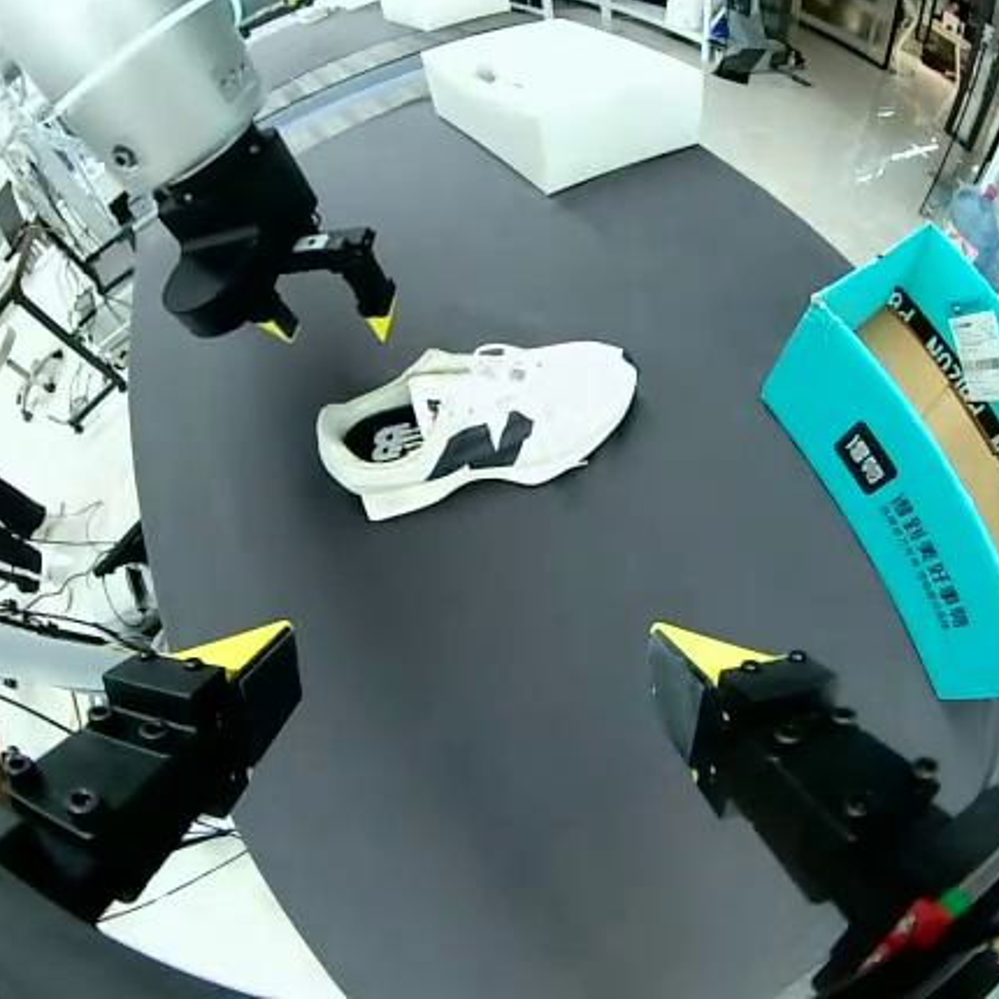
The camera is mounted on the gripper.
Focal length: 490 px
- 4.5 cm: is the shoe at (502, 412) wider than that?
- yes
